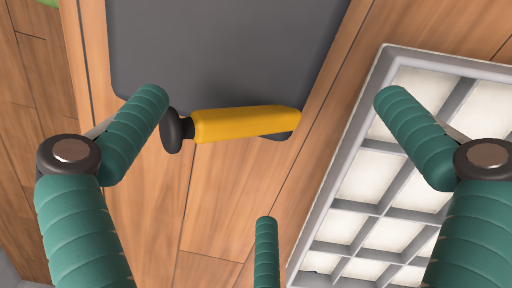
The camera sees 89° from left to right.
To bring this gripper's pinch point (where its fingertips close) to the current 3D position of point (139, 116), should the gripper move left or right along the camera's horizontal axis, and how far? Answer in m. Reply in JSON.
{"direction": "left", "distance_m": 0.047}

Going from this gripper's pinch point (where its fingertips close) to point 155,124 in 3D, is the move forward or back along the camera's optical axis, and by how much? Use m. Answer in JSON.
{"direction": "back", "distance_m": 0.031}

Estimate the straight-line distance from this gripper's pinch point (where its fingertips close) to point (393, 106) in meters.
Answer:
0.058

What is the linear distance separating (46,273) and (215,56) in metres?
3.091

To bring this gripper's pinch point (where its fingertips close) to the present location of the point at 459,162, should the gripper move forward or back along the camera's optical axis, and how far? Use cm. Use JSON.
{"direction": "back", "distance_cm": 6.3}

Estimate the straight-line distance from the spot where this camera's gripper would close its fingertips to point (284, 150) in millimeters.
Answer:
205

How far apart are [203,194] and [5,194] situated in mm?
2007

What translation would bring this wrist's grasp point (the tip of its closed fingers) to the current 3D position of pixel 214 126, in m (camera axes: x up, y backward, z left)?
(0.013, -0.025, 0.031)

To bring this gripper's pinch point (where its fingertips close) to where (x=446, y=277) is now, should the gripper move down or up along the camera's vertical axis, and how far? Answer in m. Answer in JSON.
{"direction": "down", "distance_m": 0.024}

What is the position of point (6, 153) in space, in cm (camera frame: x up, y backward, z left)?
(-5.3, -144.2, 138.6)

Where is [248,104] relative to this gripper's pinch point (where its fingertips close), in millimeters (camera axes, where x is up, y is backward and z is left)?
(32, -65, 12)

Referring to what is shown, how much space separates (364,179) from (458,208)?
0.971 feet

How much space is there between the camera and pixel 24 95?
120.3 centimetres

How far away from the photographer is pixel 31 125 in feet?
4.291

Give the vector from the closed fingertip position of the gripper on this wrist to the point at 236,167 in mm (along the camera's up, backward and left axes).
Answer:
(-30, -227, 33)

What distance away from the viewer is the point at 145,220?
44.7 centimetres

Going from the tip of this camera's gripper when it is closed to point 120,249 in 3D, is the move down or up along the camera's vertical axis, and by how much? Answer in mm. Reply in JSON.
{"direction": "down", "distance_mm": 22}

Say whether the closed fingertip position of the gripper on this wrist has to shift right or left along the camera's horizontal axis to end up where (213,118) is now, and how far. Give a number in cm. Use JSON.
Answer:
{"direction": "left", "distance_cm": 3.2}

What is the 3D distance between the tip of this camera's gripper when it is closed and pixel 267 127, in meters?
0.052

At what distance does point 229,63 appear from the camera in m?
0.176
